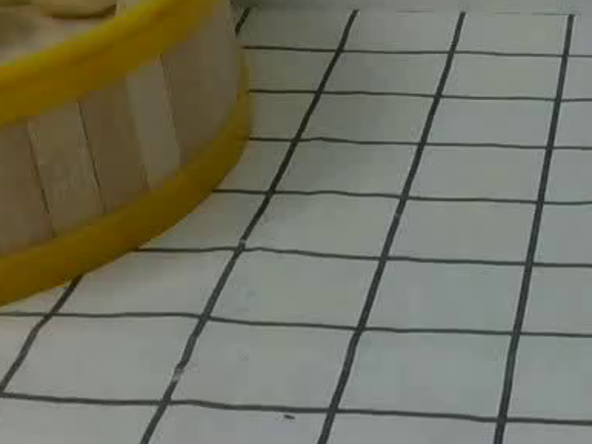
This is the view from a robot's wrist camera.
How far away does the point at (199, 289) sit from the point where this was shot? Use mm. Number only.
446
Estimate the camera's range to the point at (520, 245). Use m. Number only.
0.450
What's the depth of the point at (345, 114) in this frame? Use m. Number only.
0.545
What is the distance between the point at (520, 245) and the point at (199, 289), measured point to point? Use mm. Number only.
103
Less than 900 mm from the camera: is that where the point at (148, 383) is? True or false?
True
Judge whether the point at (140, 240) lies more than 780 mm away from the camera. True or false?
False
